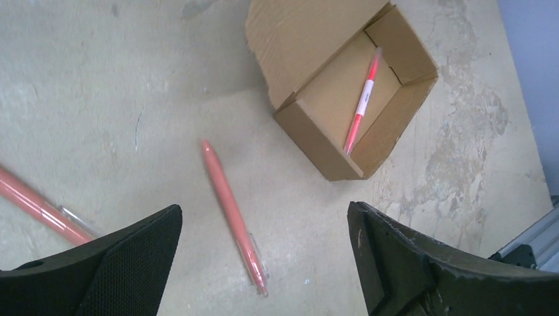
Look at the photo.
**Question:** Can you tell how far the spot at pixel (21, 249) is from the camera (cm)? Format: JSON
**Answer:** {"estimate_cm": 18.5}

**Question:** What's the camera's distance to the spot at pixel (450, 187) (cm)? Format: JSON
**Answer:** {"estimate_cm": 39.3}

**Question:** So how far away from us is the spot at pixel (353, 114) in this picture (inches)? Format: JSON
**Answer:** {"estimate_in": 12.8}

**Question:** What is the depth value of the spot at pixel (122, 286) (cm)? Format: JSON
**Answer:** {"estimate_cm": 9.4}

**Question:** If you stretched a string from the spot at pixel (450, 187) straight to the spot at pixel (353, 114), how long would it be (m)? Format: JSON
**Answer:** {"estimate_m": 0.191}

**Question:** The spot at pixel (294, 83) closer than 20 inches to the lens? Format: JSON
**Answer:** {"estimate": true}

